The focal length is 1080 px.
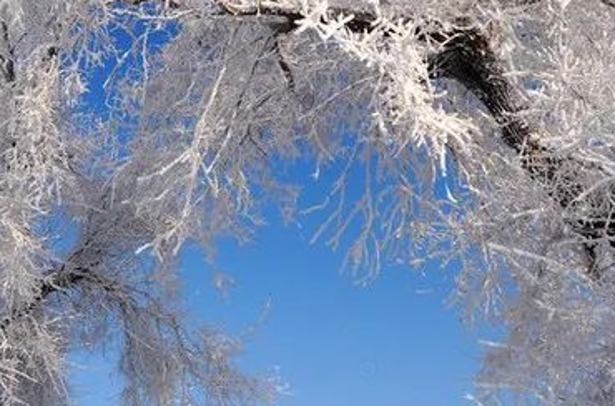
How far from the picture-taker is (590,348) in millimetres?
8108

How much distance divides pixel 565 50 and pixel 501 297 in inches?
162

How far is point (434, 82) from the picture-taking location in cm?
1154

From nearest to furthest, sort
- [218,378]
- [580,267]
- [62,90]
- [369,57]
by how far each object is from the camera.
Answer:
[369,57] < [580,267] < [62,90] < [218,378]

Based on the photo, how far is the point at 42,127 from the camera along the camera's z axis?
444 inches

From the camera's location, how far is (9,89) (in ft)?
38.1

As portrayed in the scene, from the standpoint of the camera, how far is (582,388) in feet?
26.1

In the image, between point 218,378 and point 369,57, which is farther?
point 218,378

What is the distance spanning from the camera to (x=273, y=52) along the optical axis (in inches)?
431

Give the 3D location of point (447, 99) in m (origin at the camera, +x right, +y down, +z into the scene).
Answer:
(1.51, -1.12, 11.88)

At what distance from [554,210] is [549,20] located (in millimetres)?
2148

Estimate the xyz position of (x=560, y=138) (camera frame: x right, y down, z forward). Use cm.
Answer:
(149, -37, 652)

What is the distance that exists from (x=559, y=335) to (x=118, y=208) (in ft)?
18.9

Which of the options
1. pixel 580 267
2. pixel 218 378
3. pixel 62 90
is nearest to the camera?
pixel 580 267

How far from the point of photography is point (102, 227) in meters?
13.7

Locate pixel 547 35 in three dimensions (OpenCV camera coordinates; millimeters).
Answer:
(2311, -1609, 10735)

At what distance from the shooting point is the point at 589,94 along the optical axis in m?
8.49

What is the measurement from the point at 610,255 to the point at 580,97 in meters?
1.35

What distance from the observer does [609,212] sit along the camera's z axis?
823cm

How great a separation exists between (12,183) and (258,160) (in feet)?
9.50

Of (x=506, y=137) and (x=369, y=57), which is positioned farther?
(x=506, y=137)

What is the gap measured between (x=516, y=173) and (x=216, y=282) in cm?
459

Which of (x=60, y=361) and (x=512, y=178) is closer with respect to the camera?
(x=512, y=178)
